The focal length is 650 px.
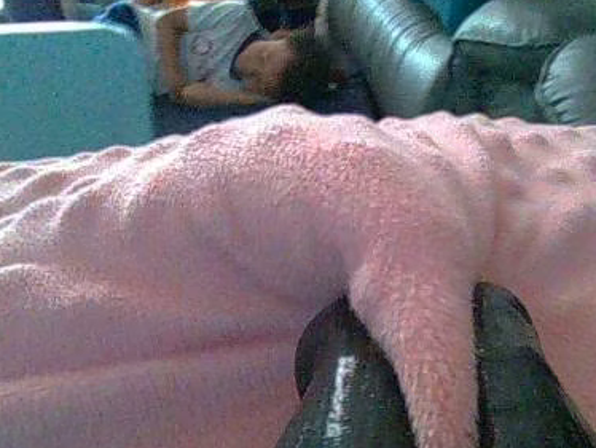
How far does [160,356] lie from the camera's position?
0.106m

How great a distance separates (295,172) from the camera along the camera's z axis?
3.71 inches

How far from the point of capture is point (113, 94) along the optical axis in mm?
624

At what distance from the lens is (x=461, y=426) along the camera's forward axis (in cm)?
6.1

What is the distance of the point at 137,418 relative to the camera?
0.101 m

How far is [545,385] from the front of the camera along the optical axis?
0.208ft

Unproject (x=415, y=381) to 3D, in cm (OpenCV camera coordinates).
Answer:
(1.2, 1.6, 6.4)

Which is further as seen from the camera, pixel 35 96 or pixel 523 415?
pixel 35 96

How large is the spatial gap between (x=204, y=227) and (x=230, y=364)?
2.2 centimetres

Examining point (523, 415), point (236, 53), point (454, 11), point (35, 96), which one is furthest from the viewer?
point (236, 53)

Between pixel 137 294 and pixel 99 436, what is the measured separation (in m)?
0.023

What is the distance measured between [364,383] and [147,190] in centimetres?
6.2

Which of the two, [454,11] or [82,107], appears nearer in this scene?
[82,107]

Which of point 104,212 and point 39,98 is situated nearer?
point 104,212

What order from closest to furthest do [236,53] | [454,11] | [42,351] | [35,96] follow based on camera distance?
[42,351], [35,96], [454,11], [236,53]

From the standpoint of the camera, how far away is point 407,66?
1099 millimetres

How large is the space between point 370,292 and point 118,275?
53 mm

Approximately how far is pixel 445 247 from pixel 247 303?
39 mm

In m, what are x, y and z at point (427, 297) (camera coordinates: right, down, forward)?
(0.014, 0.008, 0.069)

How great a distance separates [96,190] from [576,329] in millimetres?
92

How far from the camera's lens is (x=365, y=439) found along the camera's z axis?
5.9 cm

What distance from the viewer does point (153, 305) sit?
0.352ft

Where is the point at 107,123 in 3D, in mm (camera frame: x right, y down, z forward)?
(-175, -92, 634)
